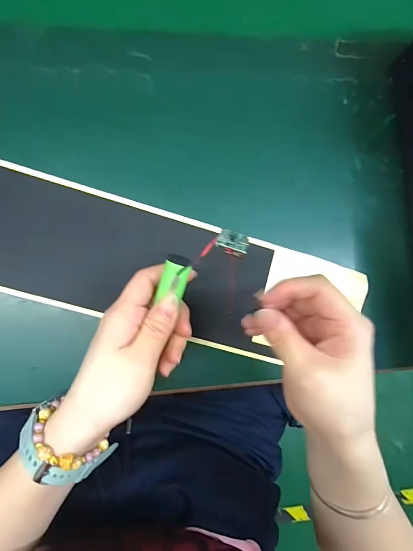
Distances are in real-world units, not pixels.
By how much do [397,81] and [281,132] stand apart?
0.119m

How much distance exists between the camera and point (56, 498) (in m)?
0.242

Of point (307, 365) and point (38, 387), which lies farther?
point (38, 387)

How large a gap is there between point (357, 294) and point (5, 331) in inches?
12.92

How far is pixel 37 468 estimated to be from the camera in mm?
207

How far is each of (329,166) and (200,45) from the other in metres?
0.185

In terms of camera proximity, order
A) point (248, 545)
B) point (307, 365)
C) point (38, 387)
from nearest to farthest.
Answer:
1. point (307, 365)
2. point (38, 387)
3. point (248, 545)

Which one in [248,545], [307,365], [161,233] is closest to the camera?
[307,365]

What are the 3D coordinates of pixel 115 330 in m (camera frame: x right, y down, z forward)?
(-0.059, 0.036, 0.211)

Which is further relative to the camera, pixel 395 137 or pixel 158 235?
pixel 158 235

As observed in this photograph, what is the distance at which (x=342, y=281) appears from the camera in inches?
13.11

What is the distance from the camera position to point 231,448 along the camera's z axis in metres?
0.441

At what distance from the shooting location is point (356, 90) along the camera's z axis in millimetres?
363

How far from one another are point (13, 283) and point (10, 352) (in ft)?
0.622

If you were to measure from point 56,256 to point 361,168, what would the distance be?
15.56 inches

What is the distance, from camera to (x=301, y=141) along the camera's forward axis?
0.369 metres

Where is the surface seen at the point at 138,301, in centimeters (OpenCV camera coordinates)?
(-4.7, 1.8, 22.4)

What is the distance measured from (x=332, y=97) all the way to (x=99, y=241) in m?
0.343

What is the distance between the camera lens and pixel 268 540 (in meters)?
0.394

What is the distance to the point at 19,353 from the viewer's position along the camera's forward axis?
277 millimetres

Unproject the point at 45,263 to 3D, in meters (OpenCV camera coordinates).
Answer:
(-0.228, -0.016, 0.461)

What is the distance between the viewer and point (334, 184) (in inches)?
14.15

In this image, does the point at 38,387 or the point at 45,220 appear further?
the point at 45,220
